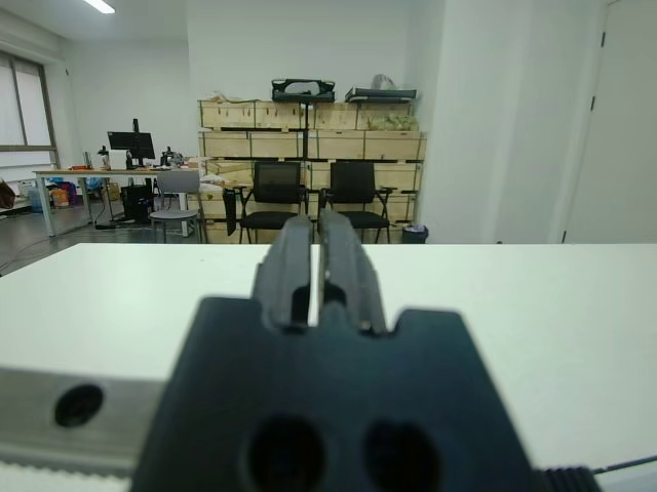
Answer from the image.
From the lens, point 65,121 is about 4.63 metres away.
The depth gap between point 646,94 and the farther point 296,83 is 1.15 metres.
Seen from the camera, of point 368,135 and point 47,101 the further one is point 47,101.
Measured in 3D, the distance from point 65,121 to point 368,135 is 4.82 metres.
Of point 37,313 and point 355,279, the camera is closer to point 355,279.
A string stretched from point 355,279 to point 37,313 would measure 0.47 metres.
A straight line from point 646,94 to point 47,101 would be 6.81 metres long.
